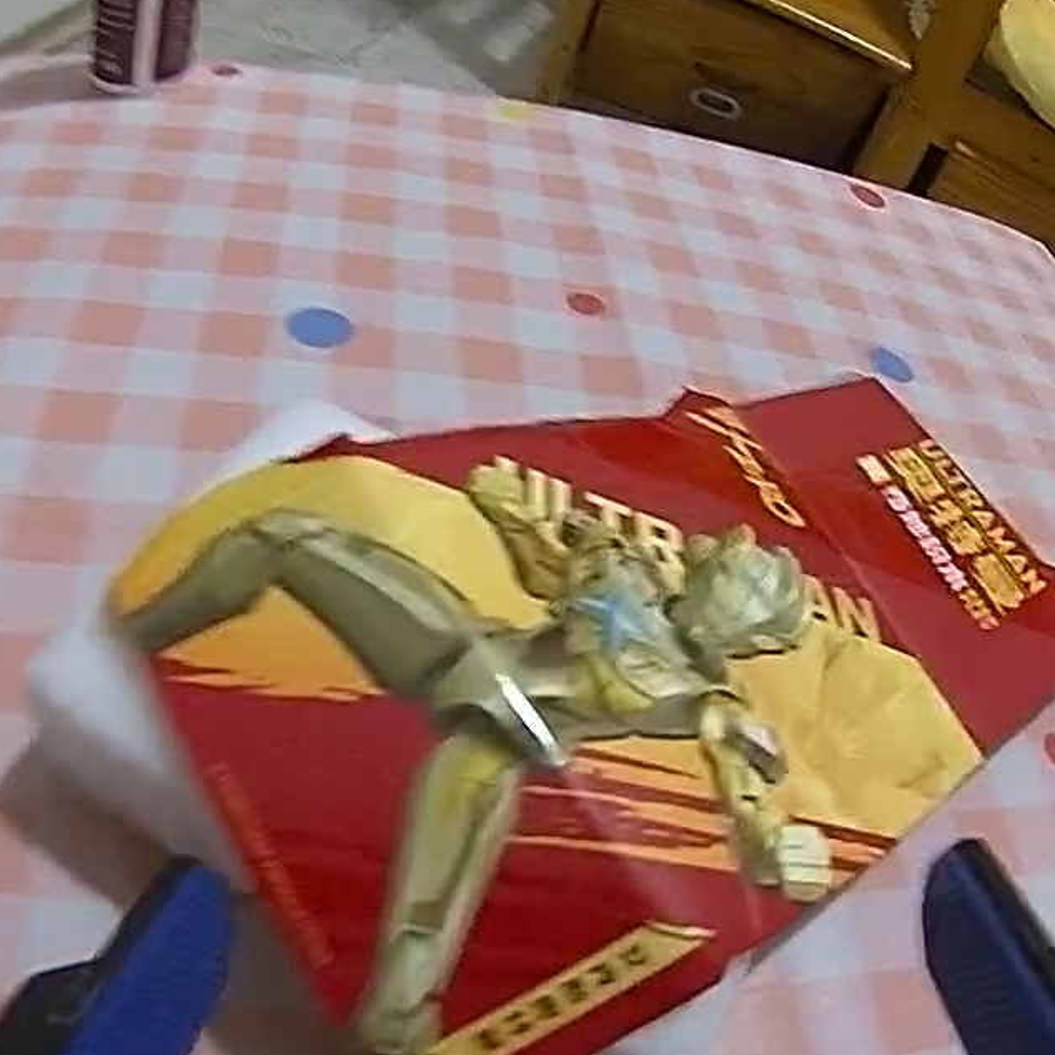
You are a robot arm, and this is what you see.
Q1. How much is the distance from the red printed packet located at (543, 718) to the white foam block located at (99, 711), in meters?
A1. 0.055 meters.

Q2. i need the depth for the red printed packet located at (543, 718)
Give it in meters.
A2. 0.123 meters.

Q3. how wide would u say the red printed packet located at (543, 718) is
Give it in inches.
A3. 3.1 inches.

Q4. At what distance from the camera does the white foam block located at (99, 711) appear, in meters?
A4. 0.117 meters.

